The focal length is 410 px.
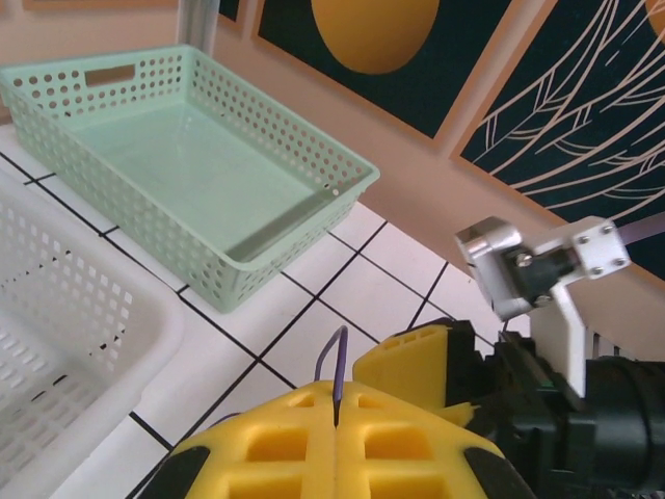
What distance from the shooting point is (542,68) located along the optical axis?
1.495ft

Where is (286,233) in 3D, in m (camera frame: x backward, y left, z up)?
(-0.490, 0.053, 0.022)

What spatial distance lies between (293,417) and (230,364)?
0.301 m

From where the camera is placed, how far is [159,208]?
34.2 centimetres

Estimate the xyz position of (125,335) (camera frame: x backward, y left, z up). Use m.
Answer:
(-0.276, 0.139, -0.056)

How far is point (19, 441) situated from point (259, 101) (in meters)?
0.443

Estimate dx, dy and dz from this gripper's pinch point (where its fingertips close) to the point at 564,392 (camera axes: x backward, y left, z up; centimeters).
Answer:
(-7.0, -9.3, -2.2)

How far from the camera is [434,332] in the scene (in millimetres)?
246

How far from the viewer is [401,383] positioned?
0.247m

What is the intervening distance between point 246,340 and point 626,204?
0.455 meters

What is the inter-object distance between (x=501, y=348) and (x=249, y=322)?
0.248 m

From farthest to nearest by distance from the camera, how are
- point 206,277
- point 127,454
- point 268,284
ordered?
1. point 268,284
2. point 206,277
3. point 127,454

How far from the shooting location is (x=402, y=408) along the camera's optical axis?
77 mm

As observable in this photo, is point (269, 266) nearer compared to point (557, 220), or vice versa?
point (269, 266)

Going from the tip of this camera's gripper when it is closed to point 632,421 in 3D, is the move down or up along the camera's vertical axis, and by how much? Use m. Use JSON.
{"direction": "down", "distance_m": 0.038}

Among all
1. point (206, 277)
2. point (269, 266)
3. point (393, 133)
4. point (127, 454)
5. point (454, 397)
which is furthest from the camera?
point (393, 133)

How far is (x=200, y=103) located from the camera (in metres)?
0.599

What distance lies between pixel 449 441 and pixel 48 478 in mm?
194

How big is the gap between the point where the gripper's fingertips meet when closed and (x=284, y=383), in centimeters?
28.2

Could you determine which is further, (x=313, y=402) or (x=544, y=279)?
(x=544, y=279)

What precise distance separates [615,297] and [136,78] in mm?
678

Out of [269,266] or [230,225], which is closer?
[269,266]

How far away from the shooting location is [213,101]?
0.586 meters

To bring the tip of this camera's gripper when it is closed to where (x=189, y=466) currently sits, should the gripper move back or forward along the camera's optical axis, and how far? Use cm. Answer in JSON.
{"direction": "back", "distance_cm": 3.5}

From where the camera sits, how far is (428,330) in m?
0.251

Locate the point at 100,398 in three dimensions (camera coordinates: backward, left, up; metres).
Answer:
(-0.207, 0.117, -0.075)

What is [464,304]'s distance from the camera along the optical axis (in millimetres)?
514
